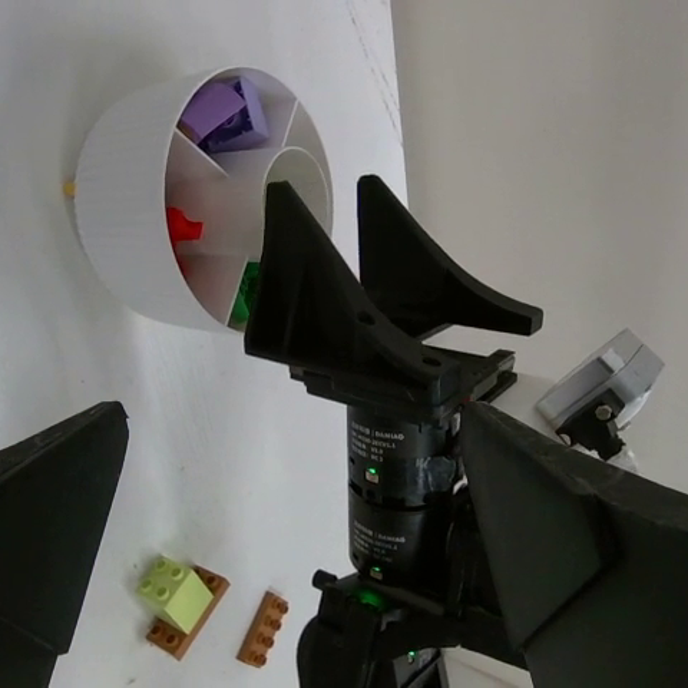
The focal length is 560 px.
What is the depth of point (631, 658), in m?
0.074
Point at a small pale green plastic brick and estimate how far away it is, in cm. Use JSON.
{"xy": [174, 591], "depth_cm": 38.4}
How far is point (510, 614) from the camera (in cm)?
11.4
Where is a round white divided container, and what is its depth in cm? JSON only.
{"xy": [139, 165], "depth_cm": 26.2}
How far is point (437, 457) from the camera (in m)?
0.259
